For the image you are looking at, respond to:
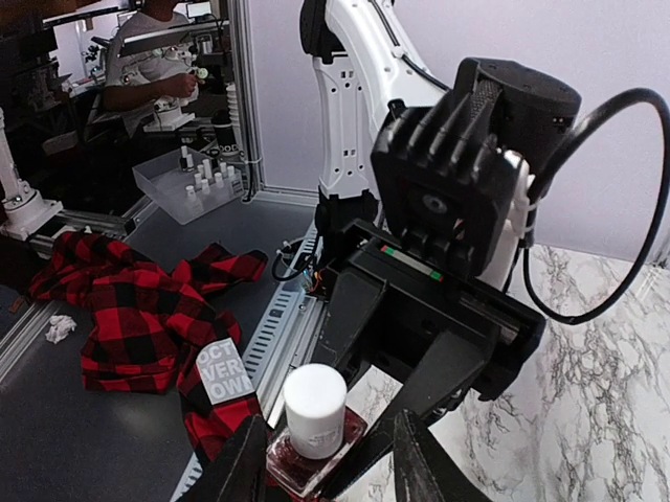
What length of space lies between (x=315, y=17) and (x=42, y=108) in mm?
2999

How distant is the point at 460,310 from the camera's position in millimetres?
131

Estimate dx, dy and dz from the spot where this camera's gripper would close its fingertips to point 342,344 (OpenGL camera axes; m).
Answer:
(0.005, 0.017, -0.032)

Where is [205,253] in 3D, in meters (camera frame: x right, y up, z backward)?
(-0.212, -0.010, -0.613)

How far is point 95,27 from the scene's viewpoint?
2743mm

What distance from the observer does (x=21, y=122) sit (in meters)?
1.991

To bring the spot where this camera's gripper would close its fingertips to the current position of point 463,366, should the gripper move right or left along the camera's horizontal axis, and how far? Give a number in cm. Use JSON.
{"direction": "right", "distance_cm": 4.6}

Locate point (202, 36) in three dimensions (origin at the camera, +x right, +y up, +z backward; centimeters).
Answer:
(-32.7, 56.2, -80.7)

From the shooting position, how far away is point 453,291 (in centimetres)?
13.7

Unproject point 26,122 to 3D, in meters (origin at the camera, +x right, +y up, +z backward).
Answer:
(-2.343, 0.980, -2.032)

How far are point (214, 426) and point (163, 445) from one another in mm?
82

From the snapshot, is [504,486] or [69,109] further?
[69,109]

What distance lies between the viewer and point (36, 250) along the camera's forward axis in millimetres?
656

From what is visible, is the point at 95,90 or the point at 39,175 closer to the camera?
the point at 39,175

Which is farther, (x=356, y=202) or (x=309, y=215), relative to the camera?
(x=309, y=215)

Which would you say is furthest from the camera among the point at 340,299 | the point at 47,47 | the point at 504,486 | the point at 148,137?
the point at 47,47

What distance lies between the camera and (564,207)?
65.1 centimetres

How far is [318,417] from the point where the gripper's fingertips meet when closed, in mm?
19

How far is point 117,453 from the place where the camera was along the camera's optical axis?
34.0 cm

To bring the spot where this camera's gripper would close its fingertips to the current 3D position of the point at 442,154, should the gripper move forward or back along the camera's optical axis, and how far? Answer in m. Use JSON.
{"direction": "back", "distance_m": 0.019}

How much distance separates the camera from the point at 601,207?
624 millimetres

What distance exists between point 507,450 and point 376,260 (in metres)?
0.360

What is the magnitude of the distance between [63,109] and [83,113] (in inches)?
9.63

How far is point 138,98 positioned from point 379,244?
4.421ft

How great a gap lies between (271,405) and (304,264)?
266mm

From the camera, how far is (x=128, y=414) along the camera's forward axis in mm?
382

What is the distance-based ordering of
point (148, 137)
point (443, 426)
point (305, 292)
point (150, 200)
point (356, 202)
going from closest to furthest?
point (443, 426) < point (356, 202) < point (305, 292) < point (150, 200) < point (148, 137)
